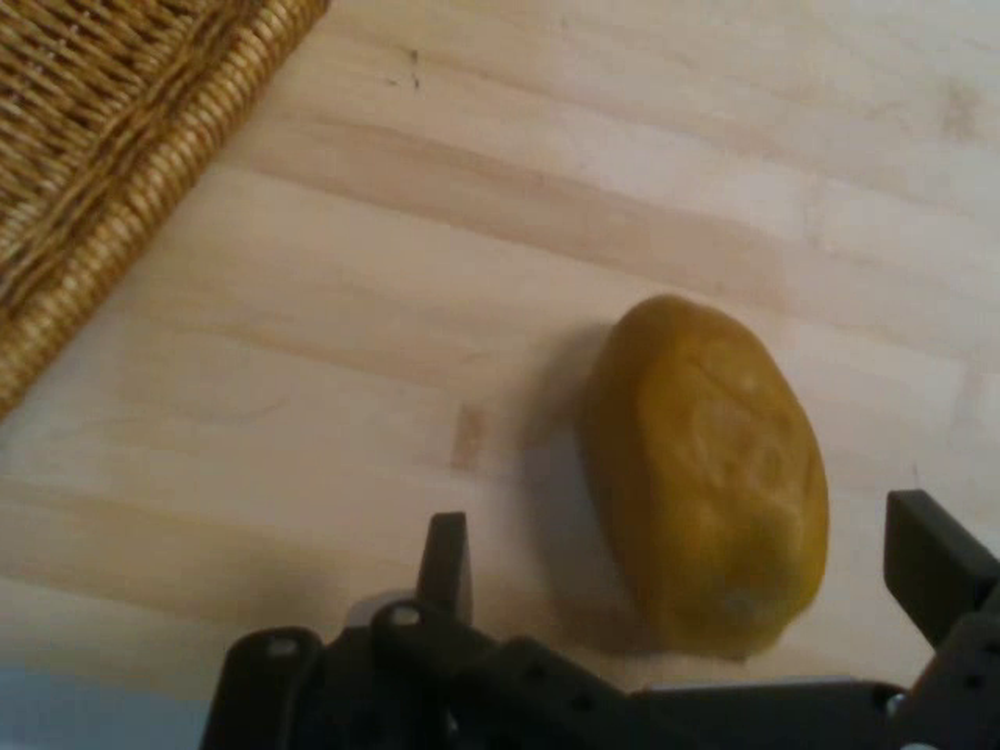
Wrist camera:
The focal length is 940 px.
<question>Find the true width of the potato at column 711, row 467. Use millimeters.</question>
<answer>I'd put it at 56 millimeters.</answer>
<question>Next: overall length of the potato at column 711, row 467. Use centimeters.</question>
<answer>Estimated 9.1 centimeters.</answer>
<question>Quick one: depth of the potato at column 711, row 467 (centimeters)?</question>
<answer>Maybe 21.6 centimeters.</answer>
